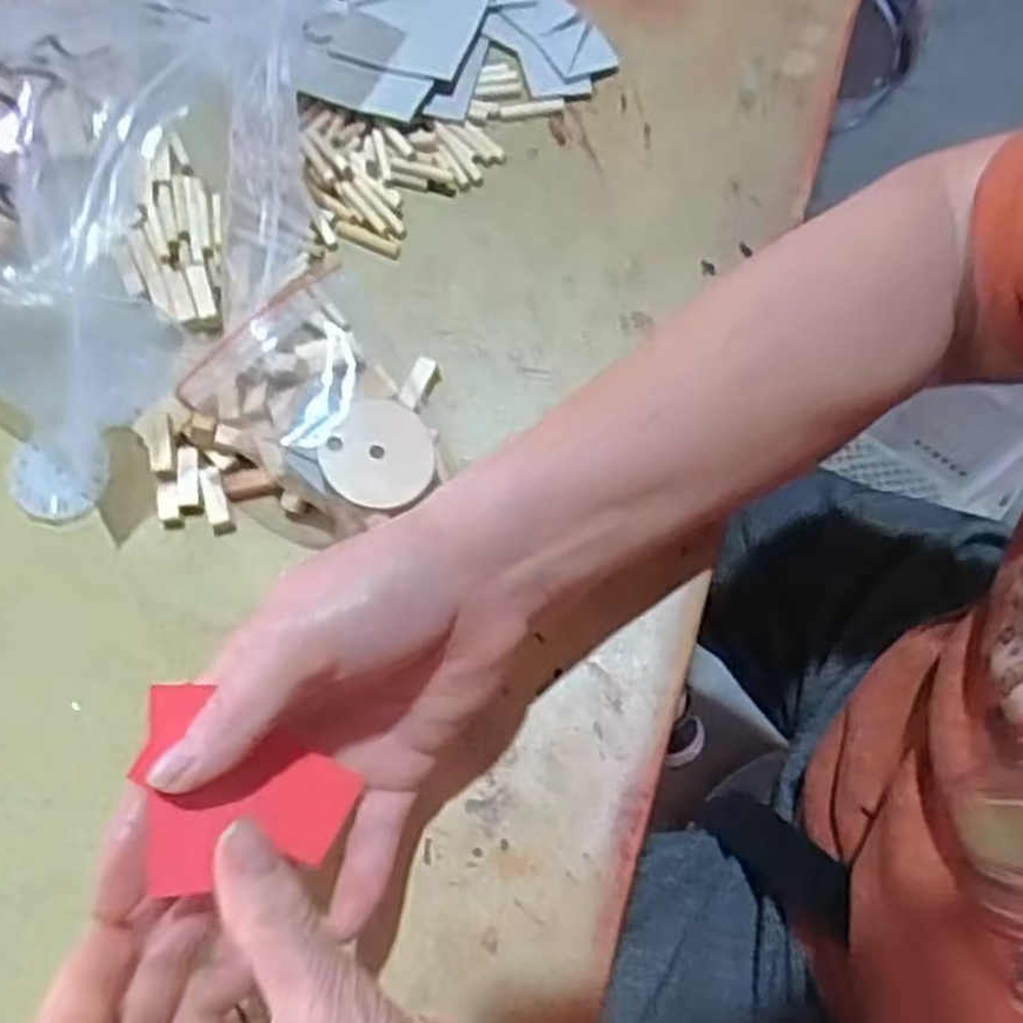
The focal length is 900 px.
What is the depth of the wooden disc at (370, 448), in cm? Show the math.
Endpoints: (316, 454), (438, 454)
Physical size ~ 4.5 cm
Apparent size = 438 - 316 = 122 px
Distance from the camera = focal length * physical size / apparent size = 900 * 4.5 / 122 = 33.2 cm
